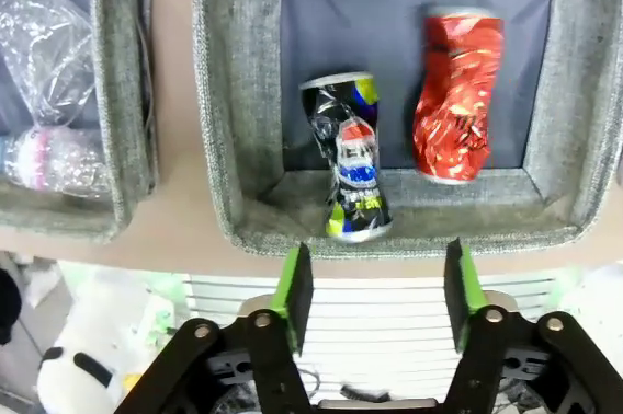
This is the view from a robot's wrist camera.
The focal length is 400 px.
Operator: If a scanner read the photo column by column starting from the right, which would it reach first: the dark printed can at (340,102) or the red can at (464,36)?
1) the dark printed can
2) the red can
Robot: 2) the red can
Operator: If I exchange the positions of the red can at (464,36) and the dark printed can at (340,102), which way does the dark printed can at (340,102) travel in this photo, left or right?
1) left
2) right
Robot: 2) right
